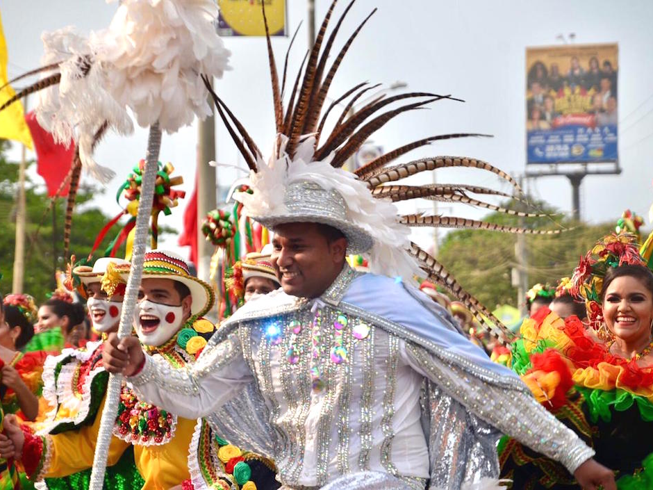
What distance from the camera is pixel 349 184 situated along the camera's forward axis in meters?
4.23

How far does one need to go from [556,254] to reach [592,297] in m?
36.5

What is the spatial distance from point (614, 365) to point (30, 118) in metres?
2.82

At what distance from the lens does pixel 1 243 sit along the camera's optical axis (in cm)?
3494

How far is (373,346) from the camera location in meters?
4.14

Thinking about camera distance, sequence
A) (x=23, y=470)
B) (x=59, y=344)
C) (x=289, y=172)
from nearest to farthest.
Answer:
1. (x=289, y=172)
2. (x=23, y=470)
3. (x=59, y=344)

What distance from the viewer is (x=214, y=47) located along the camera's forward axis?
3859 mm

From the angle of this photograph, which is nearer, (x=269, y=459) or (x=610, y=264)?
(x=269, y=459)

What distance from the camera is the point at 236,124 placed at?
429 cm

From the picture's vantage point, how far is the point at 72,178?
407 centimetres

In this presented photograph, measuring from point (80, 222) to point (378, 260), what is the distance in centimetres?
3389

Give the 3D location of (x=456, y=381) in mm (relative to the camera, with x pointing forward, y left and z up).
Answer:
(4084, -467, -488)

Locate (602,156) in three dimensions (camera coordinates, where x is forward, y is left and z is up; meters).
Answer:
(52.27, -12.66, 4.08)

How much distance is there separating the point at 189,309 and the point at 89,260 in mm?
1357

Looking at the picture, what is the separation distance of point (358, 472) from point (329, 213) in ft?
3.07

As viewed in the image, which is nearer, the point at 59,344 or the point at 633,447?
the point at 633,447

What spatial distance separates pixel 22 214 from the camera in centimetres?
2584

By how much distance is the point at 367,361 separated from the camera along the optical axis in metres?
4.12

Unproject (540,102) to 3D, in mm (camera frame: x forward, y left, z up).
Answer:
(54716, -10253, 6836)

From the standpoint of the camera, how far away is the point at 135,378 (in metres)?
4.15

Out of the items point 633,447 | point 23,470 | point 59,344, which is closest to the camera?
point 633,447

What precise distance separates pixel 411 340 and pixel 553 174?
1942 inches

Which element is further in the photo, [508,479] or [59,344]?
[59,344]
